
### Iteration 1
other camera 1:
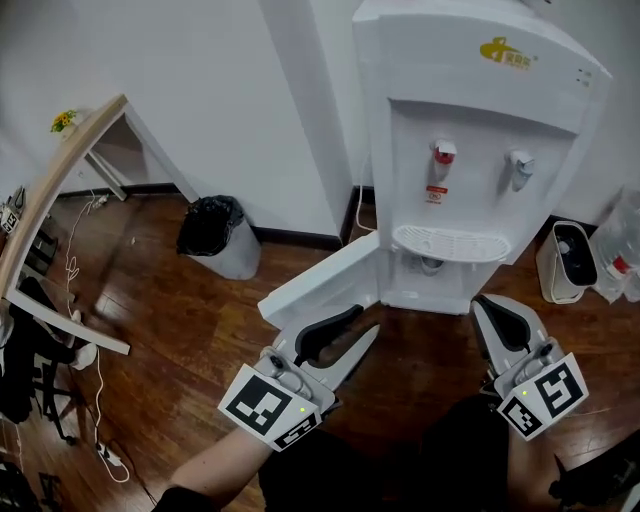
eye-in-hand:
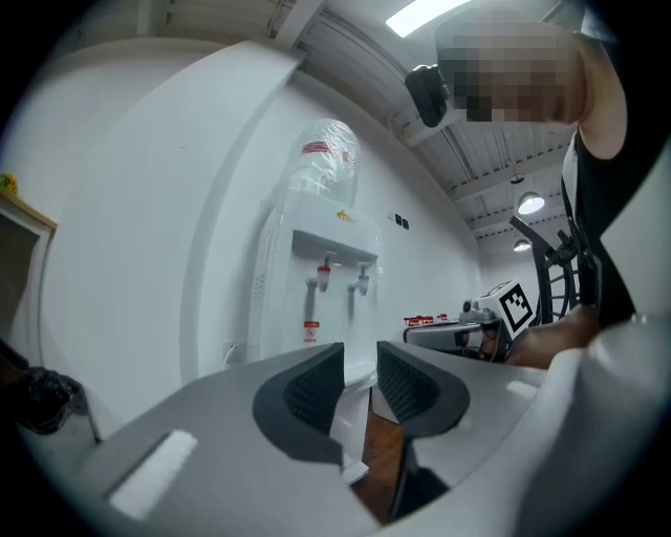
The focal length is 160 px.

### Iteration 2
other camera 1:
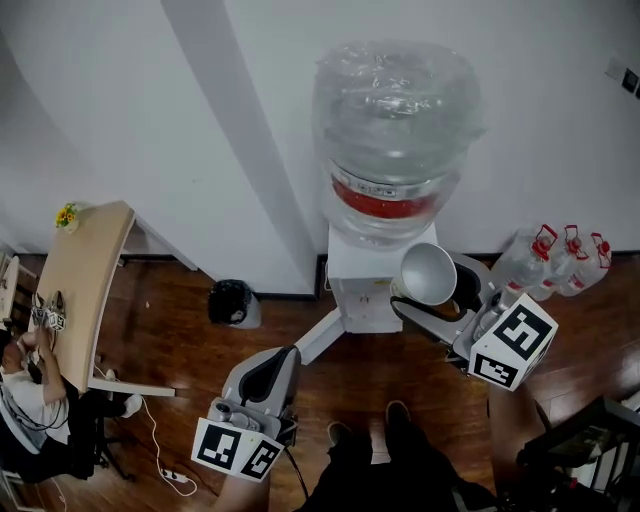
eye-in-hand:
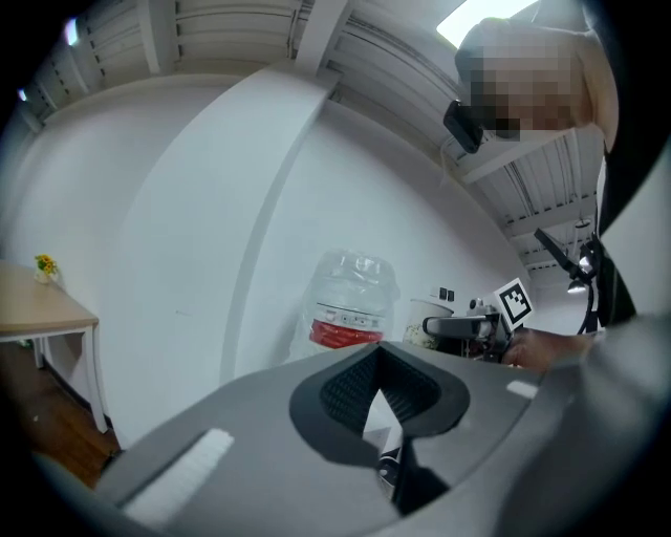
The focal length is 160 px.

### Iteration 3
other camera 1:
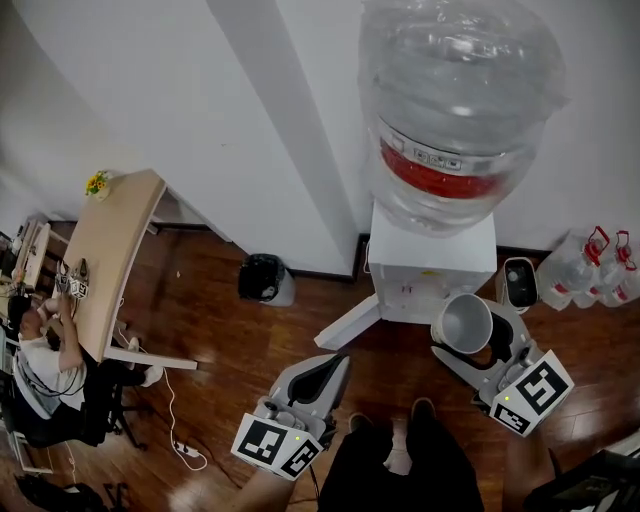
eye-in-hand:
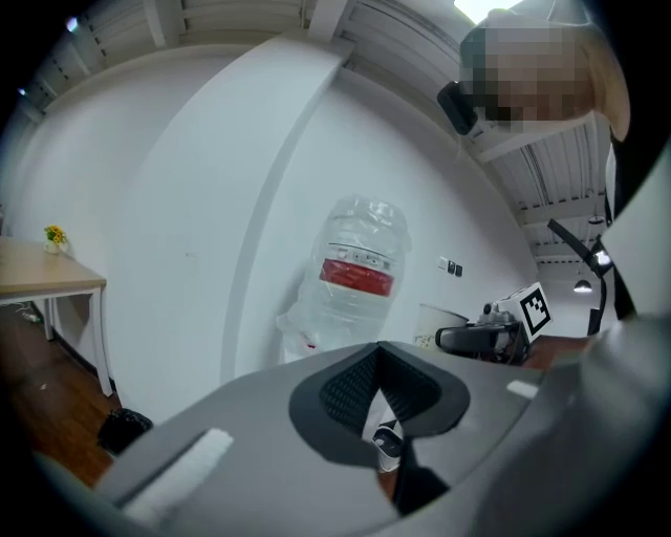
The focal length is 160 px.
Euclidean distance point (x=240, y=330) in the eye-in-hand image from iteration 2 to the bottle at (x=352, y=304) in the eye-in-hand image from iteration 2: 56.8 cm
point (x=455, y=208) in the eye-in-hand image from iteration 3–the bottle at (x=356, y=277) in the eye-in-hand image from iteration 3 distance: 139.0 cm
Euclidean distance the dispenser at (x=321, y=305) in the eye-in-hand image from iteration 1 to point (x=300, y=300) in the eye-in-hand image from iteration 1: 5.2 cm
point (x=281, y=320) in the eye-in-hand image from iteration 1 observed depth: 29.2 cm
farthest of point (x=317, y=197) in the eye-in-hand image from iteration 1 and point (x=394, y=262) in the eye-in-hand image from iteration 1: point (x=394, y=262) in the eye-in-hand image from iteration 1
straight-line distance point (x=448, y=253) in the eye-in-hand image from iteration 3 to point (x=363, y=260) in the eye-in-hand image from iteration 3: 111.1 cm
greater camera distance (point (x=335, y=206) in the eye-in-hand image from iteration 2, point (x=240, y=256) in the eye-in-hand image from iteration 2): point (x=335, y=206) in the eye-in-hand image from iteration 2
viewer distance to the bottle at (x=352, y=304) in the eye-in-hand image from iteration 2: 38.3 cm
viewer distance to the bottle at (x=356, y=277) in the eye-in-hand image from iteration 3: 37.3 cm
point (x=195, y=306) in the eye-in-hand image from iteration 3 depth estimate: 35.7 cm
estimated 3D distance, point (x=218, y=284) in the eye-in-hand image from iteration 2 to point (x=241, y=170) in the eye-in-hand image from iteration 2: 39.7 cm
